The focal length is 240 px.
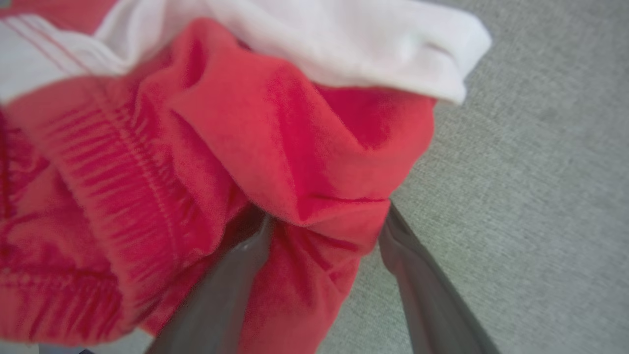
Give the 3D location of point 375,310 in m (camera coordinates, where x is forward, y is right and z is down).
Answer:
(0.105, 0.026, 0.058)

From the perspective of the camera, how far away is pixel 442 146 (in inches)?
3.59

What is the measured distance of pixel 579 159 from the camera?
88 mm

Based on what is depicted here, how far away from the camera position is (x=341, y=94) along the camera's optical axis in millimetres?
85

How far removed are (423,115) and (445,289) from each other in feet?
0.17

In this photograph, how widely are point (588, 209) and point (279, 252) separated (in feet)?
0.40

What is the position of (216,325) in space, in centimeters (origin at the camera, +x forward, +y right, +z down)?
(6.0, -2.5, 3.7)

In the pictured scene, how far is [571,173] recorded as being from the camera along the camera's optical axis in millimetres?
89

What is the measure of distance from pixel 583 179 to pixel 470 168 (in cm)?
4.4

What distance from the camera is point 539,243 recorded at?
0.09 meters

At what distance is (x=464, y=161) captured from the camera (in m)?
0.09

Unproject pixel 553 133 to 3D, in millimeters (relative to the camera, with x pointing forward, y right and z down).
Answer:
(88, 89, -15)

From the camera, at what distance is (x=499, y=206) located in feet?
0.30

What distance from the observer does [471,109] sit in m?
0.09

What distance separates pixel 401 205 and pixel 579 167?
0.07 meters

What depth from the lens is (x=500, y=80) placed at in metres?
0.09

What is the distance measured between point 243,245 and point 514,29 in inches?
4.76

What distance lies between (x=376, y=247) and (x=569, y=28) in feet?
0.35
